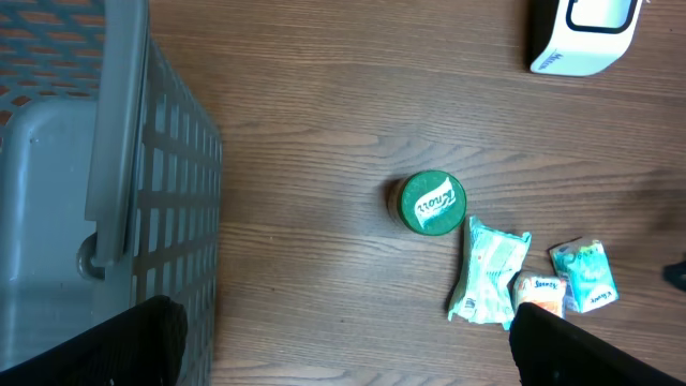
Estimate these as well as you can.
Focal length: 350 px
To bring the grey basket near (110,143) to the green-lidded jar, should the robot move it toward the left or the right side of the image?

right

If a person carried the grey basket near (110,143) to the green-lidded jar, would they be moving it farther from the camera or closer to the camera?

farther

